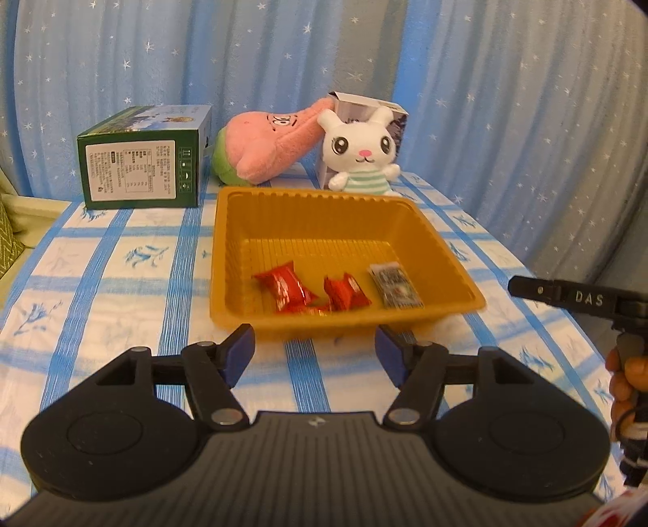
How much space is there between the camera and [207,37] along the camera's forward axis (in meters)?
0.590

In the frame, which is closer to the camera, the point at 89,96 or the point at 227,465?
the point at 227,465

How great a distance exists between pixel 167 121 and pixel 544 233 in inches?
49.23

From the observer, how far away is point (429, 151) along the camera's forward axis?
2.523 ft

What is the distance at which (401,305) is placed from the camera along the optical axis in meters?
0.325

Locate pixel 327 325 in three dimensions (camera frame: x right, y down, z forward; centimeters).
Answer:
(0.9, 5.4, 23.3)

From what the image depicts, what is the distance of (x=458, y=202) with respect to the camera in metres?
0.839

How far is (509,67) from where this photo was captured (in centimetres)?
58.5

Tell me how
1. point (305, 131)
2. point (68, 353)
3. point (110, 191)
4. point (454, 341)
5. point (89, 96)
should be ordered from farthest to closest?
point (89, 96), point (305, 131), point (110, 191), point (454, 341), point (68, 353)

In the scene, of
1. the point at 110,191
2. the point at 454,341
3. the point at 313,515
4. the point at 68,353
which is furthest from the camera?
the point at 110,191

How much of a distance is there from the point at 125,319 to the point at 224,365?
238 mm

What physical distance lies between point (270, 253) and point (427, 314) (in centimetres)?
20.9

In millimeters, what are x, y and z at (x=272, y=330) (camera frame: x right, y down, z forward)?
(-38, 65, 258)

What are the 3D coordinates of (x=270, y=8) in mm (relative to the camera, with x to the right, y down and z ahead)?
(-111, -600, 544)

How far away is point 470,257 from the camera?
47.3cm

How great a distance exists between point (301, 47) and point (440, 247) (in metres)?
0.619

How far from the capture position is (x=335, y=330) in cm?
27.9

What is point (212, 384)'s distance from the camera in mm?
72

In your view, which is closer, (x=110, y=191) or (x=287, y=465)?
(x=287, y=465)

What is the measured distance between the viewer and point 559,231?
93.3 centimetres

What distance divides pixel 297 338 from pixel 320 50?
66.5 centimetres

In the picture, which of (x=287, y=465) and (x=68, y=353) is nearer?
(x=287, y=465)

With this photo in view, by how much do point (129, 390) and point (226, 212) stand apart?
0.914 ft
